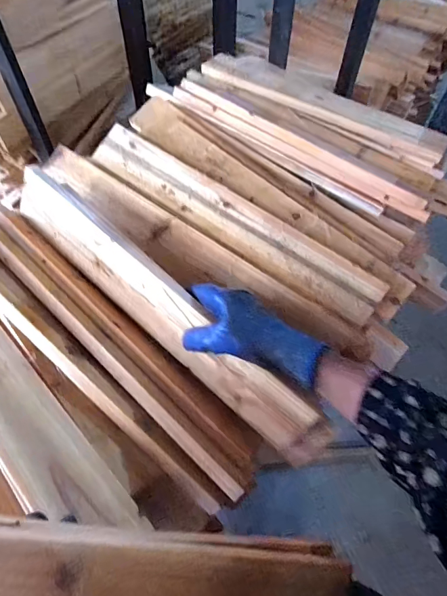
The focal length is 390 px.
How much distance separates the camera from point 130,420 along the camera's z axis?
0.427m

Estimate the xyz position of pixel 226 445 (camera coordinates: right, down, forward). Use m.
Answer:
(0.003, 0.168, 0.439)

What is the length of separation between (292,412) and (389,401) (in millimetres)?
110

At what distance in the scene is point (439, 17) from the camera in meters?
1.308

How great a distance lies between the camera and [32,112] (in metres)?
0.927

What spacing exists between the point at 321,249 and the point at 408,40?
3.788ft

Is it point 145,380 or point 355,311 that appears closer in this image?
point 145,380

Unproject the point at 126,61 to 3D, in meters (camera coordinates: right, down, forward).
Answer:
(-0.276, -0.673, 1.098)

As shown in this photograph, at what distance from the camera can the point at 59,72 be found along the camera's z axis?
972 millimetres

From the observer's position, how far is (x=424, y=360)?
0.786 meters

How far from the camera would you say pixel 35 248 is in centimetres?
52.6

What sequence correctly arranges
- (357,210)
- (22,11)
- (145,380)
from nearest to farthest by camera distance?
(145,380), (357,210), (22,11)

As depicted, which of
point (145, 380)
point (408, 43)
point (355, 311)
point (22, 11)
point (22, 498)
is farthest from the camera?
point (408, 43)

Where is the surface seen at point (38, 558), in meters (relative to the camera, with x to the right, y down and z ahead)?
(-0.115, 0.163, 0.241)

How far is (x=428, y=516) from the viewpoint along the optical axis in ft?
1.042

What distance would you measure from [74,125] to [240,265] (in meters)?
0.822

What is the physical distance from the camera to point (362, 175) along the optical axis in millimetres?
614

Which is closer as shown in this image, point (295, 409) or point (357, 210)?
point (295, 409)

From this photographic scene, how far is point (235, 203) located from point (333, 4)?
124.0 cm

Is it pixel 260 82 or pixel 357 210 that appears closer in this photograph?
pixel 357 210

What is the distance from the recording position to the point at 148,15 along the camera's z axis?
1.638m

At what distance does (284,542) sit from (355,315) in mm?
285

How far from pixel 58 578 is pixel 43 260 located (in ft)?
1.267
